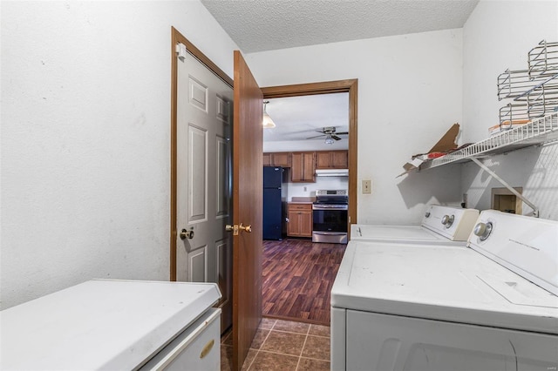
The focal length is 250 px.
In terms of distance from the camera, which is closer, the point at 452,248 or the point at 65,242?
the point at 65,242

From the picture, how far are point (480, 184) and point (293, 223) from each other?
175 inches

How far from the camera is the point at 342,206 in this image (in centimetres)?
530

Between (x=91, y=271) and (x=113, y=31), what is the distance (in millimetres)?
933

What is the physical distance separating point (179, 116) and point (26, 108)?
726mm

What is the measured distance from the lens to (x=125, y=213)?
107 cm

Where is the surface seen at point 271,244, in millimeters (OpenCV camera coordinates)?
(-157, 1246, 5348)

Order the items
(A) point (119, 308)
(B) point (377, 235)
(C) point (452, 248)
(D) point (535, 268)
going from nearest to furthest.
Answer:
(A) point (119, 308)
(D) point (535, 268)
(C) point (452, 248)
(B) point (377, 235)

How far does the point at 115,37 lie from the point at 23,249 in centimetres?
84

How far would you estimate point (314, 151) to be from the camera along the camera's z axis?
602 cm

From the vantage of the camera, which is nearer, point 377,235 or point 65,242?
point 65,242

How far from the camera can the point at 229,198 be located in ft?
6.77

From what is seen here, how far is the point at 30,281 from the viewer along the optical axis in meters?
0.73

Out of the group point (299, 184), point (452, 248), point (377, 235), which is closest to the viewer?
point (452, 248)

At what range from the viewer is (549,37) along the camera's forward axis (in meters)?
1.00

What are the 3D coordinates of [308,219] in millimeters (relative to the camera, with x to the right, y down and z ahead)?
(664, 783, 5738)

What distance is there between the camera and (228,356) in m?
1.68

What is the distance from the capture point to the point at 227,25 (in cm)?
185

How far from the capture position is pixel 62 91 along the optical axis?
824 mm

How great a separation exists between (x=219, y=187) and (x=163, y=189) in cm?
63

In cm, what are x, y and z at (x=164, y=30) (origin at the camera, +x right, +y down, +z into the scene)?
(-59, -80, 130)

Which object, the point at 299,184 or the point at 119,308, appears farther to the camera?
the point at 299,184

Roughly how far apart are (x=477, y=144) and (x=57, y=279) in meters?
1.60
